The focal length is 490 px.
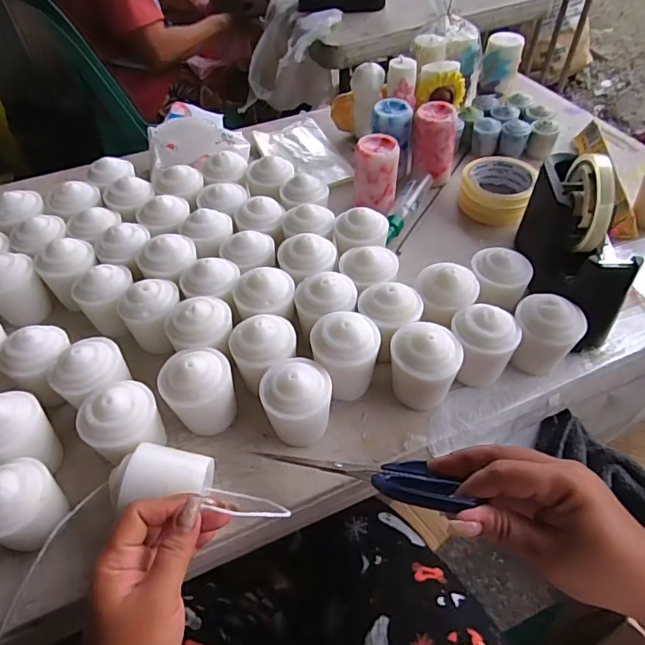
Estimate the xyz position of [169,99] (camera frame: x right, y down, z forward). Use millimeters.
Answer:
(-408, -595, 1314)

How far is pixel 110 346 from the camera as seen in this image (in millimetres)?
421

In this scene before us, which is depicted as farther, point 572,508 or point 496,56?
point 496,56

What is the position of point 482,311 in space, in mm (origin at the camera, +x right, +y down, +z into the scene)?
(135, -10, 416)

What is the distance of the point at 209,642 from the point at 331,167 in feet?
1.955

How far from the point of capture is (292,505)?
1.303ft

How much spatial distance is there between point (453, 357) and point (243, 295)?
0.639ft

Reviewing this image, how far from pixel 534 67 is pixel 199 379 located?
7.858 feet

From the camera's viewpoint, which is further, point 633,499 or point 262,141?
point 262,141

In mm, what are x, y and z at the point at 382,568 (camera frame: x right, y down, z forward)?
(60, 246, 493)

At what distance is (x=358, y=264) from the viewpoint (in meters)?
0.474

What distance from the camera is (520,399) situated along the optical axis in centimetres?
44.6

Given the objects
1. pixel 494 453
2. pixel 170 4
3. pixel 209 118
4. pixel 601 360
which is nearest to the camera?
pixel 494 453

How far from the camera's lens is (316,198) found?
1.891 ft

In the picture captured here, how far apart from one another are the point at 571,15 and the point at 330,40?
5.462ft

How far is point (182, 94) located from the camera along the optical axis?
132.4 cm

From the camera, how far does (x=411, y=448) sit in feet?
1.370

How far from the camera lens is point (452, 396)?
0.445m

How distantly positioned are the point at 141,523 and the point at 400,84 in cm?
62.4

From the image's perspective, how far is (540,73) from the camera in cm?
220.9

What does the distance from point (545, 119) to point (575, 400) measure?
42.1 centimetres

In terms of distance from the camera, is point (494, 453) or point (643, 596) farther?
point (494, 453)

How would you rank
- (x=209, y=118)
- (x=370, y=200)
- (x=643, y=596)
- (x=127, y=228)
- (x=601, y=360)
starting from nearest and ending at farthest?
1. (x=643, y=596)
2. (x=601, y=360)
3. (x=127, y=228)
4. (x=370, y=200)
5. (x=209, y=118)
